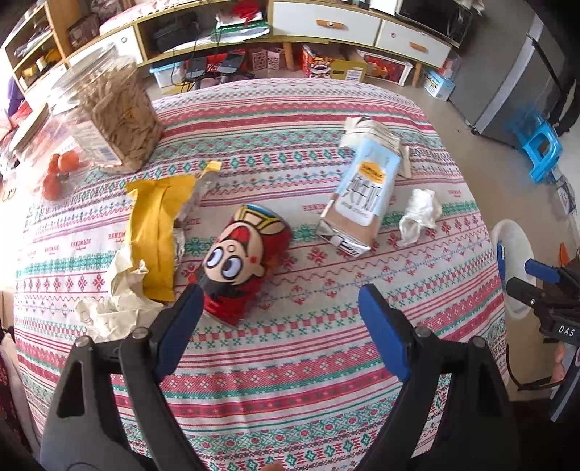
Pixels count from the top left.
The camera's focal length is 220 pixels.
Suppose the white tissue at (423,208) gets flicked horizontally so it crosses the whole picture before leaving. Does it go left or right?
left
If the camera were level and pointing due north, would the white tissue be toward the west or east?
east
